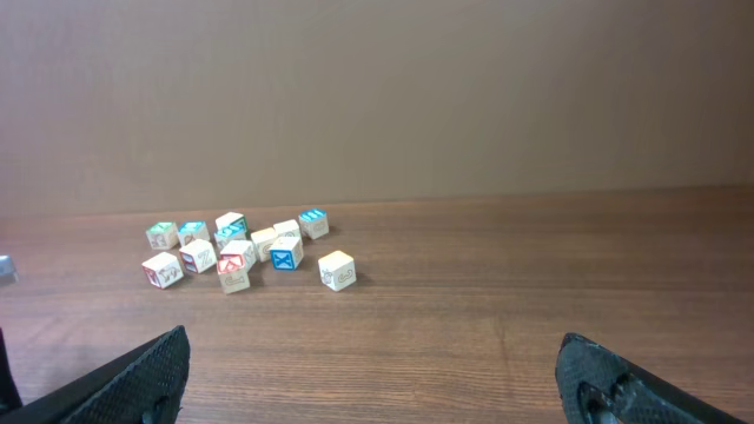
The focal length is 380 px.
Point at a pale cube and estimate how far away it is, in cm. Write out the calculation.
Position in the image: (286, 249)
Opposite edges: (270, 253), (303, 253)
Size in the image = 303 - 270 = 33 px
Real size: about 3.9 cm
Distance from the camera = focal length * real size / size in the image = 380 * 3.9 / 33 = 44.9 cm
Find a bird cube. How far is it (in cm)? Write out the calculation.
Position in the image: (197, 252)
Opposite edges: (184, 263), (212, 248)
Size in the image = sqrt((212 - 184)^2 + (263 - 248)^2) = 32 px
Real size: about 3.9 cm
Distance from the camera = focal length * real size / size in the image = 380 * 3.9 / 32 = 46.3 cm
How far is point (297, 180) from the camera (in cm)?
63.9
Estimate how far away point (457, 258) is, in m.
0.456
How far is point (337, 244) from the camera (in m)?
0.515
